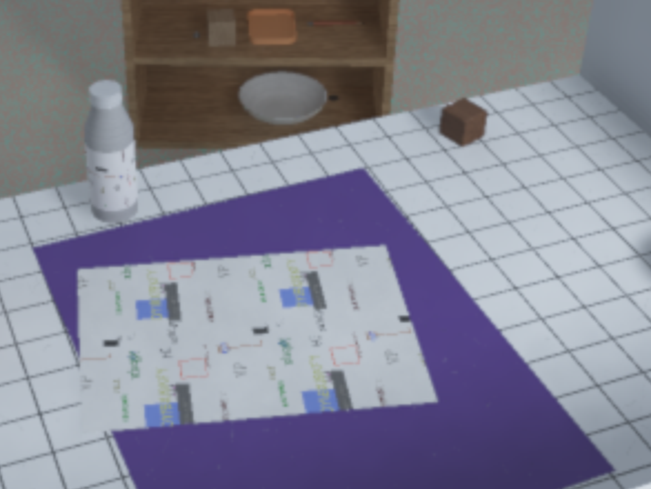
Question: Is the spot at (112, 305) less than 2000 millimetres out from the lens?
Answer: yes

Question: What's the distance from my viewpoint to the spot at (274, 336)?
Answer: about 1128 millimetres

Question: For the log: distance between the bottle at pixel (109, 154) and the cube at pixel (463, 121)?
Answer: about 387 millimetres

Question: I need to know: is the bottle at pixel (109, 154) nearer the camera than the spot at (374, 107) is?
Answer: yes

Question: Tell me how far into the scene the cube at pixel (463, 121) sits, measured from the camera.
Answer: about 1353 millimetres

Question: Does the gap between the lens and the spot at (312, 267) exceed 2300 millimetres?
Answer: no

